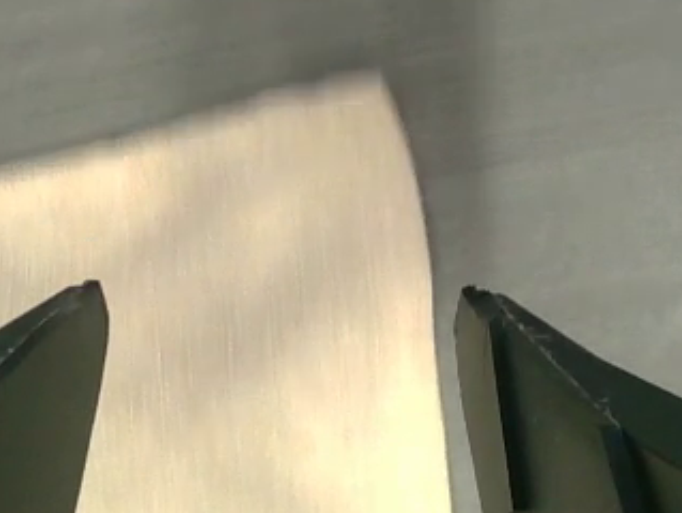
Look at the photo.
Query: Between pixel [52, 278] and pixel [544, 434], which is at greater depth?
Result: Pixel [52, 278].
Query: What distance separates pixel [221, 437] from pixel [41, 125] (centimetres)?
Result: Around 9.3cm.
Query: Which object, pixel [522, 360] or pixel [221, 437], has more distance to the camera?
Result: Pixel [221, 437].
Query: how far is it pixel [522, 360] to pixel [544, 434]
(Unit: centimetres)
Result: Around 1.3cm.
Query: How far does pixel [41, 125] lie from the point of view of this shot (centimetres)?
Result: Around 20.1cm.
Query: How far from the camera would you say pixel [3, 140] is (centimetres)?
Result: Around 20.4cm.
